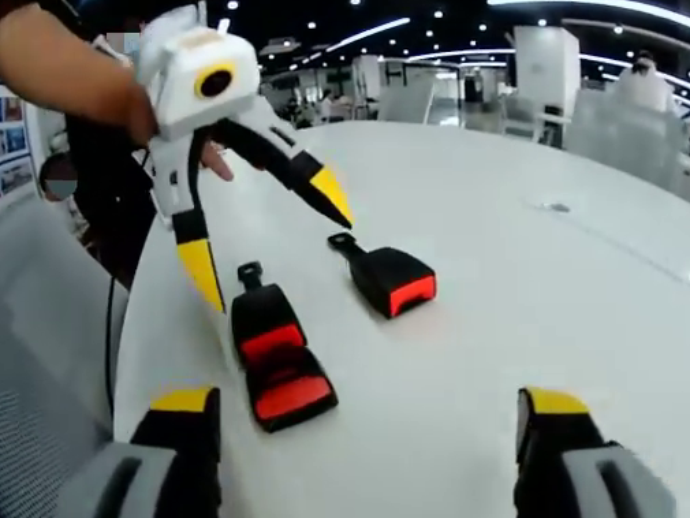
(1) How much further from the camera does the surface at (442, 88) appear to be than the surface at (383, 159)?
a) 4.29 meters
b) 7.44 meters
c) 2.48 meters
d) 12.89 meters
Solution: a) 4.29 meters
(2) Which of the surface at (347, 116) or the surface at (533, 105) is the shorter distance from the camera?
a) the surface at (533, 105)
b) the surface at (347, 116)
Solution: a) the surface at (533, 105)
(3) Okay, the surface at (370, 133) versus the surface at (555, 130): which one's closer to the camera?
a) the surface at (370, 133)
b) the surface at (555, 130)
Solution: a) the surface at (370, 133)
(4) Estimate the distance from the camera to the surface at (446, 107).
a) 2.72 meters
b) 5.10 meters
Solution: b) 5.10 meters
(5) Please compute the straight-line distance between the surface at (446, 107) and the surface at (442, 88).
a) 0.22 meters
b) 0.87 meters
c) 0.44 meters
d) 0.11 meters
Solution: c) 0.44 meters
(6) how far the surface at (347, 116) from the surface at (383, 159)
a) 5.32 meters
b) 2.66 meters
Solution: a) 5.32 meters
